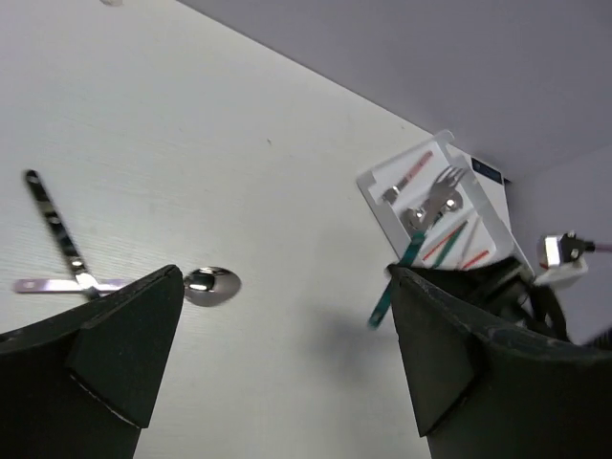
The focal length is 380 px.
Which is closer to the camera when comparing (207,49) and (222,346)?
(222,346)

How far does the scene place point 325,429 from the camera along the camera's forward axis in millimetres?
451

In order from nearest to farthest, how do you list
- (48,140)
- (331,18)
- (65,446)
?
(65,446)
(48,140)
(331,18)

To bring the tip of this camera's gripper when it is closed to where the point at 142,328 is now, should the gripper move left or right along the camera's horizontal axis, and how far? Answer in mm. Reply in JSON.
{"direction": "left", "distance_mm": 42}

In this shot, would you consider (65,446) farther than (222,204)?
No

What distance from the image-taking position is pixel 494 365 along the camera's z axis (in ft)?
0.23

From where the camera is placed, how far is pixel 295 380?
450 mm

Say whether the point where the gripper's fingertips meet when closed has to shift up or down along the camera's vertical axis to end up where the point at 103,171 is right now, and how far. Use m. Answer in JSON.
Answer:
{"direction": "up", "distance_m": 0.084}

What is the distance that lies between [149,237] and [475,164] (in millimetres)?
700

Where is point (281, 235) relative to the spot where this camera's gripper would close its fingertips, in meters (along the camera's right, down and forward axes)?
(-0.017, -0.013, 0.349)

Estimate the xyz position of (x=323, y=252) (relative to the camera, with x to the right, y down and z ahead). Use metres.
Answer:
(0.035, 0.028, 0.526)

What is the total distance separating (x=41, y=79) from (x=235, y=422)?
1.387 ft

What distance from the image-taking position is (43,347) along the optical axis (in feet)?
0.23

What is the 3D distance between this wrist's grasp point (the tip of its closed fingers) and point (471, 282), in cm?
25.5

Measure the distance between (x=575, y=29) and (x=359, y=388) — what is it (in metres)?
0.59

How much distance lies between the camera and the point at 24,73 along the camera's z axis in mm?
392

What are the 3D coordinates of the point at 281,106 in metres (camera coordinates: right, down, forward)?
(-0.026, -0.191, 0.565)

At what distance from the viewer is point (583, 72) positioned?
59.5cm

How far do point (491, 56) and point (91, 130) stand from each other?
0.58 metres

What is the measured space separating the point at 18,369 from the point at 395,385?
0.53 meters

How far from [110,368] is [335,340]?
42.6cm

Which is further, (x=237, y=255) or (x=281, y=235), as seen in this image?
(x=281, y=235)

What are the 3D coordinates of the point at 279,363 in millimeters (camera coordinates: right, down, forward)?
(-23, 155, 446)

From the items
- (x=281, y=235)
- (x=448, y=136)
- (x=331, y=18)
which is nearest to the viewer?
(x=281, y=235)

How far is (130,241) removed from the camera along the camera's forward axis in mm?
398

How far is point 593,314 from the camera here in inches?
27.38

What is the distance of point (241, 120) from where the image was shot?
519 mm
